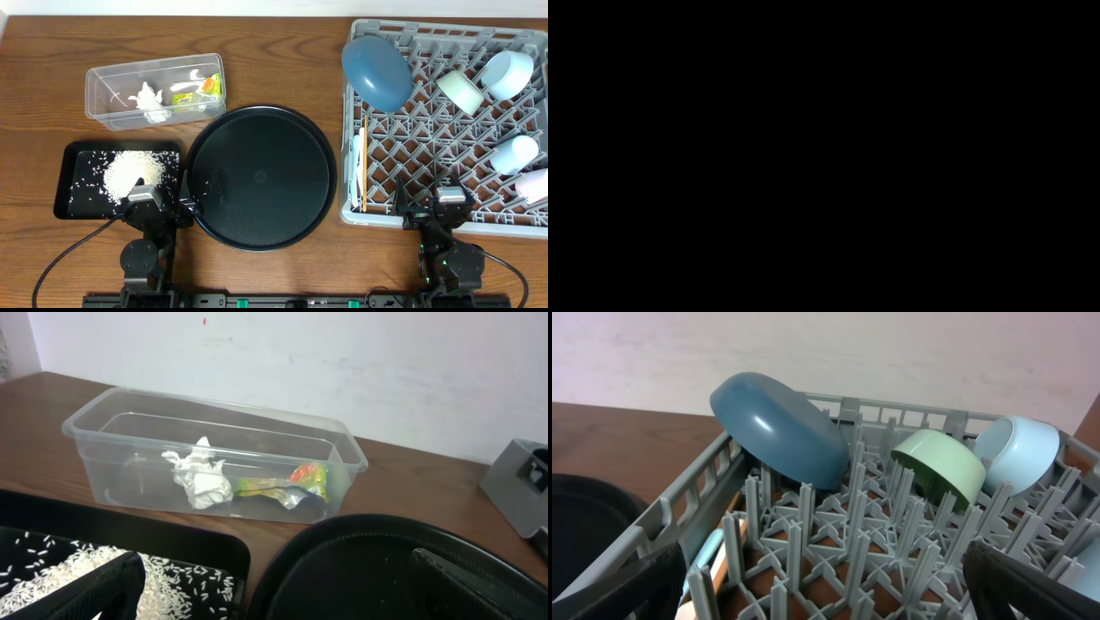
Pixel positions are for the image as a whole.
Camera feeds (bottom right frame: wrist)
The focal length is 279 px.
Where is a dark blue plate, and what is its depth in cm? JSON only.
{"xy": [779, 423], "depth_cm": 28.3}
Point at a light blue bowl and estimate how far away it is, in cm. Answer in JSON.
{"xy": [1018, 448], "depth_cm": 33.9}
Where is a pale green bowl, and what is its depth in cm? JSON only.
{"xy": [942, 466], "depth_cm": 29.5}
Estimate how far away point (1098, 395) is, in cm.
53.4
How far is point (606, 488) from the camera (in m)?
0.351
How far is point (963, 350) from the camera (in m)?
0.508
